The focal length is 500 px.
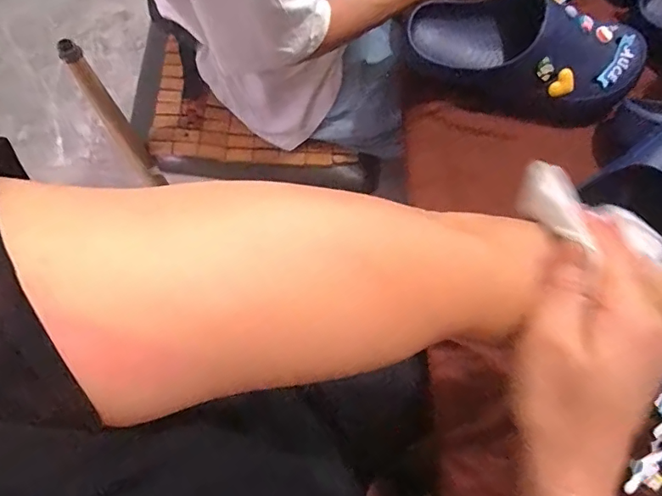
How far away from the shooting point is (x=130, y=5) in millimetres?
1421

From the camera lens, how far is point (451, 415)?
0.550 m

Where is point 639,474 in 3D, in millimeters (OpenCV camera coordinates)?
(324, 238, 519)

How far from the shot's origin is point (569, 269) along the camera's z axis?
236 millimetres

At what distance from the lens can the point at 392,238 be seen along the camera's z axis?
0.750ft

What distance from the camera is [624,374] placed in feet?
0.676

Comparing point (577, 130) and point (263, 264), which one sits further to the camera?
point (577, 130)

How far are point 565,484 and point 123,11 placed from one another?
1599mm

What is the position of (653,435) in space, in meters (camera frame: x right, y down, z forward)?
(0.352, 0.204, 0.538)

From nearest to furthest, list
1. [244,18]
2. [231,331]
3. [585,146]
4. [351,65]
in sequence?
[231,331]
[244,18]
[585,146]
[351,65]

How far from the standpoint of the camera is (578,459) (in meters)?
0.212

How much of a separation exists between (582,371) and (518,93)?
0.471 meters

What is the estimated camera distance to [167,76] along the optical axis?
852mm

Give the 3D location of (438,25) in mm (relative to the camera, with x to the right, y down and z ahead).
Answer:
(135, -282, 620)

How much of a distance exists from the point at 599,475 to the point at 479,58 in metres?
0.526

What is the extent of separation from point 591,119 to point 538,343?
0.492 m

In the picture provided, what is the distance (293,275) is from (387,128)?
0.595 metres

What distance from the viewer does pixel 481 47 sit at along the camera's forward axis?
621 mm

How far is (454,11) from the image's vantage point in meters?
0.621

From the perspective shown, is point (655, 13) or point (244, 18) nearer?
point (244, 18)

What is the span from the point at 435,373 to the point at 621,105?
39.1cm

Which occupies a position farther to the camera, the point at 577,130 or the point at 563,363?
the point at 577,130

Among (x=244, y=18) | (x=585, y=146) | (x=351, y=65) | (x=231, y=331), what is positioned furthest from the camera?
(x=351, y=65)
